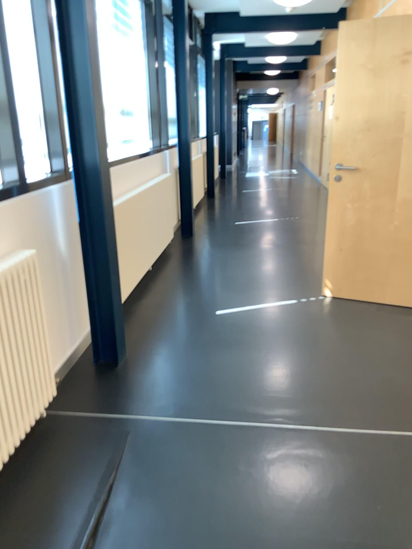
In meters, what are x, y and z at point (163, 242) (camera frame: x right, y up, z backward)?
(-0.44, 0.28, -4.77)

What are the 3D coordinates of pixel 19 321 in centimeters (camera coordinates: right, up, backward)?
(-77, -22, -188)

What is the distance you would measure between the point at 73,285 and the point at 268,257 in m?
2.55

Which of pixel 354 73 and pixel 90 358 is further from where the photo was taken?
pixel 354 73

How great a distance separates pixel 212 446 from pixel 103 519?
0.56 metres

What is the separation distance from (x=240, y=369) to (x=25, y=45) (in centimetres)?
212

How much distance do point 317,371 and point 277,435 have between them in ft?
2.09

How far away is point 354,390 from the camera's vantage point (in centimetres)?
240

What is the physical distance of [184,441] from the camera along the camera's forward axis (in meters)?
2.06

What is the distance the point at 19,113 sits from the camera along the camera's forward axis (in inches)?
85.0

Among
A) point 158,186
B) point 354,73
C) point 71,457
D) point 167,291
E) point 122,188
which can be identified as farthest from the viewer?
point 158,186

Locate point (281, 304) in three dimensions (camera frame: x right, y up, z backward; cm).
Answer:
(60, -29, -358)

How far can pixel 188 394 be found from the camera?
7.94 ft

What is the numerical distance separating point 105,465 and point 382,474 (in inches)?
45.6

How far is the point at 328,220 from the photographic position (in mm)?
3492

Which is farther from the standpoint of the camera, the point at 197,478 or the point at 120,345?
the point at 120,345

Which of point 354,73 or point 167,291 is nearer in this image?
point 354,73

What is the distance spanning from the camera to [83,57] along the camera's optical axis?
2.21 metres

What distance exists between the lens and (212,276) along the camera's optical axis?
13.9ft

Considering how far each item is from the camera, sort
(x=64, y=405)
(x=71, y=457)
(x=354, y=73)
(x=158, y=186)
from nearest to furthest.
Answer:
(x=71, y=457)
(x=64, y=405)
(x=354, y=73)
(x=158, y=186)

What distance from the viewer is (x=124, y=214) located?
349 cm

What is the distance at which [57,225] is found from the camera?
2.45 m

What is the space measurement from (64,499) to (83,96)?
184 cm
